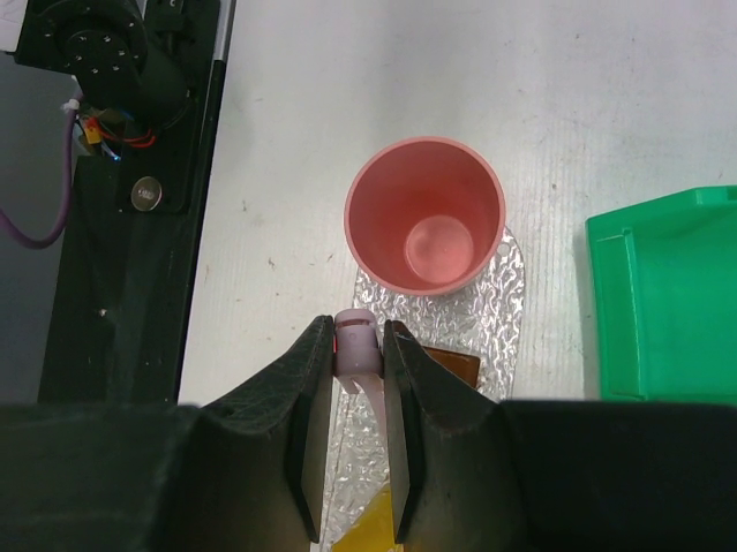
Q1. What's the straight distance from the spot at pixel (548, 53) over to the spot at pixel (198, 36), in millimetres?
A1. approximately 288 millimetres

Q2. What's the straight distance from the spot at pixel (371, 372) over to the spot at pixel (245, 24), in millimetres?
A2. approximately 371 millimetres

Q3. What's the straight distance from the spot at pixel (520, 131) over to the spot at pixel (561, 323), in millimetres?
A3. approximately 137 millimetres

